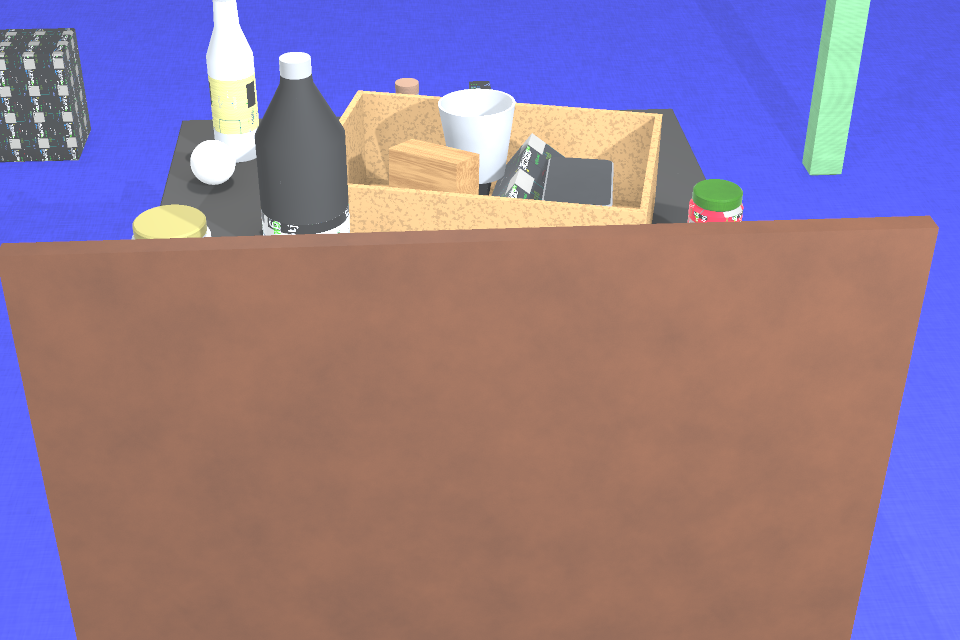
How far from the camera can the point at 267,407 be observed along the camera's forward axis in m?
1.10

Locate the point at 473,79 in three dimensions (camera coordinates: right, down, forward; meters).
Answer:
(-0.019, -0.701, 3.966)

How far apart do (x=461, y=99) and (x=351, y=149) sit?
0.15m

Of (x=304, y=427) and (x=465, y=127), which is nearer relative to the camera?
(x=304, y=427)

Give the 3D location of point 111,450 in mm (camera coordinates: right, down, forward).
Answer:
(-302, 107, 1115)

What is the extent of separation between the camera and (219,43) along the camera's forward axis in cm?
172.4

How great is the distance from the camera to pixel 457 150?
62.22 inches

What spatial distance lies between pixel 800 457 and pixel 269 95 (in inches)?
114.93

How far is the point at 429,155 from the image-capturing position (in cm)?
156.1

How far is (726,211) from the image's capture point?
1.51m

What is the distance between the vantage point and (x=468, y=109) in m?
1.65

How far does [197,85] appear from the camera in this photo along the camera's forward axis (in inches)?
154.04

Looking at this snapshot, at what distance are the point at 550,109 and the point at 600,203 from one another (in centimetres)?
22.6

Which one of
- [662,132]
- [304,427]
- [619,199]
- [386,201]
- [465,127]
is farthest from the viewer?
[662,132]

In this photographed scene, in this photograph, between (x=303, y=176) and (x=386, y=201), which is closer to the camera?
(x=303, y=176)

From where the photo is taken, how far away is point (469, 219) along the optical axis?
1477 millimetres

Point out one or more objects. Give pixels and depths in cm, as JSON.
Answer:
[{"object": "block", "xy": [433, 168], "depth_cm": 155.6}, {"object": "phone", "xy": [579, 181], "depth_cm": 154.9}]

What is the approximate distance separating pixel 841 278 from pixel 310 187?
0.52m
